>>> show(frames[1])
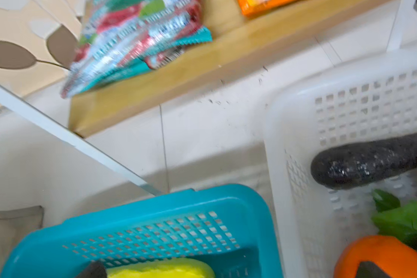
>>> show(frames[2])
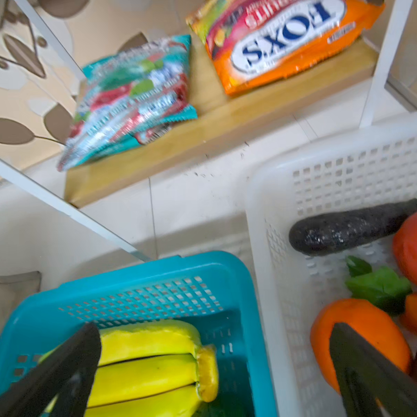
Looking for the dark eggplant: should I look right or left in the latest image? right
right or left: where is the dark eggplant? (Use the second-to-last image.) right
